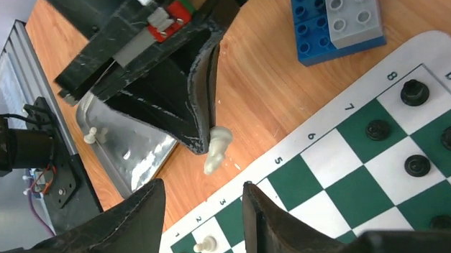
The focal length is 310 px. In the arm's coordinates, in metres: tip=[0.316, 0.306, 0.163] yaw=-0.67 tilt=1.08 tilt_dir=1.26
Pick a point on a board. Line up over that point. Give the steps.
Board: at (331, 175)
Where the gripper would land: (301, 181)
Gap right in the picture ≈ 0.025 m
Gap up in the picture ≈ 0.005 m
Picture right, in the arm's axes = (cos(yaw), sin(yaw)) = (cos(-0.67), sin(-0.67)) = (0.784, -0.621)
Picture up, in the arm's axes = (-sin(yaw), cos(yaw)) = (0.621, 0.784)
Move = gap right × picture right + gap up × picture up = 0.025 × (0.784, -0.621) + 0.005 × (0.621, 0.784) = (0.023, -0.012) m
Goal = tip + move = (0.316, 0.306) + (0.023, -0.012) = (0.339, 0.294) m
Length of the move = √(0.023² + (-0.012)²) = 0.026 m
Already lined up (within 0.02 m)? 0.026 ≥ 0.02, so no
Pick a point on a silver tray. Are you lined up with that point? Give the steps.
Silver tray: at (131, 147)
Where the gripper would land: (301, 181)
Gap right in the picture ≈ -0.223 m
Gap up in the picture ≈ 0.044 m
Picture right, in the arm's axes = (cos(yaw), sin(yaw)) = (cos(-0.67), sin(-0.67)) = (0.784, -0.621)
Picture up, in the arm's axes = (-sin(yaw), cos(yaw)) = (0.621, 0.784)
Move = gap right × picture right + gap up × picture up = -0.223 × (0.784, -0.621) + 0.044 × (0.621, 0.784) = (-0.148, 0.173) m
Goal = tip + move = (0.316, 0.306) + (-0.148, 0.173) = (0.168, 0.479) m
Length of the move = √((-0.148)² + 0.173²) = 0.228 m
Lined up (within 0.02 m)? 0.228 ≥ 0.02, so no
